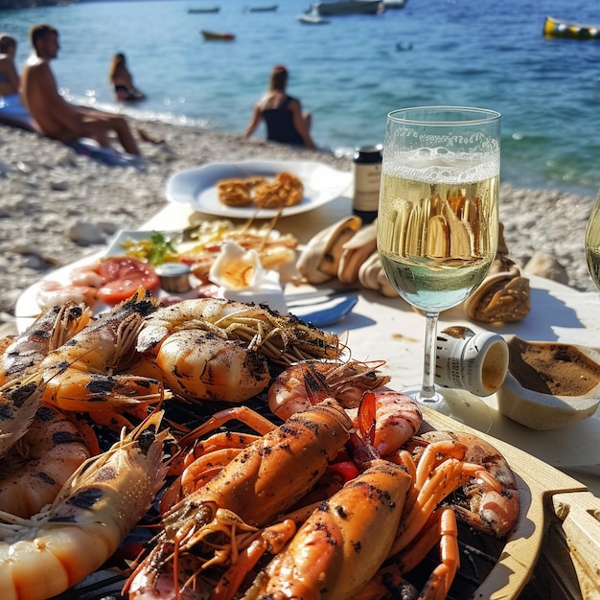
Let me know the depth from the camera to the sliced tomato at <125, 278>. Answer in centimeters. Roughly 99.3 cm
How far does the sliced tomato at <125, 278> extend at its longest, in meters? Roughly 0.059 m
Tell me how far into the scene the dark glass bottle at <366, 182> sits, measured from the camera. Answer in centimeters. Roughly 111.7 cm
